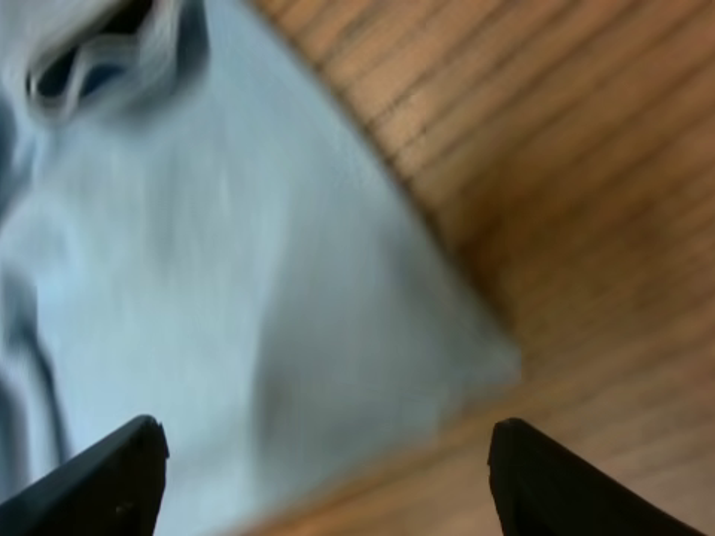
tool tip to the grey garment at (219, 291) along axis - 6.4 centimetres.
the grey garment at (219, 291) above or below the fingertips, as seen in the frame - Above.
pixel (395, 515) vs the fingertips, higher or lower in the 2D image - Lower.
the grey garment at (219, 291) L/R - Left.
